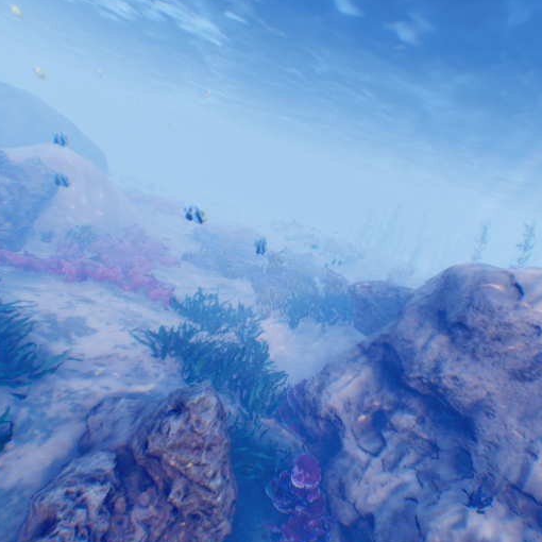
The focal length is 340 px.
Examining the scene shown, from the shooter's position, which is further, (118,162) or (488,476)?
(118,162)

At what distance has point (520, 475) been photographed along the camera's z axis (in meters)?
5.64

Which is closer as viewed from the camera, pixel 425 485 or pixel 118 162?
pixel 425 485

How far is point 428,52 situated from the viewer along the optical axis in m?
13.4

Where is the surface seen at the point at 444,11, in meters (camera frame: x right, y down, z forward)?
(5.78, -8.62, 10.58)

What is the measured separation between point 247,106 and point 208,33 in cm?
1833

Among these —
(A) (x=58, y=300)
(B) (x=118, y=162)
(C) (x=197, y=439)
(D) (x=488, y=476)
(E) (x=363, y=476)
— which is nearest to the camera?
(C) (x=197, y=439)

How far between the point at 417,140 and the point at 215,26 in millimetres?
18325

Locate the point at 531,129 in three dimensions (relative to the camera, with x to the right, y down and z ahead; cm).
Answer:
(1439, -782, 1744)

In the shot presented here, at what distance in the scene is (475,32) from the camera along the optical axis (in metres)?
11.1

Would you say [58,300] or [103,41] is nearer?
[58,300]

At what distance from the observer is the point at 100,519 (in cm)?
485

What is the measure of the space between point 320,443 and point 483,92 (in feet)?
55.7

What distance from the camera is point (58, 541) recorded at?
14.4ft

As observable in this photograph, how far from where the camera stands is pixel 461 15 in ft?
34.4

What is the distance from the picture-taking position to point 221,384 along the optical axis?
927 centimetres

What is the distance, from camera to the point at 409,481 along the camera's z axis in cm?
652

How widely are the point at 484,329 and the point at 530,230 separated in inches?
745

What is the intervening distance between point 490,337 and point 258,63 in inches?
867

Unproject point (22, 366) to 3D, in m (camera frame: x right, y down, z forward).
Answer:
(-4.69, 1.80, 6.92)

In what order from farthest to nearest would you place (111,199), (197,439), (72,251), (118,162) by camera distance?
(118,162) > (111,199) > (72,251) > (197,439)

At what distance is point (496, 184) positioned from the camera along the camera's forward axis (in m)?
34.5

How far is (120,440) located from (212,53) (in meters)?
24.7
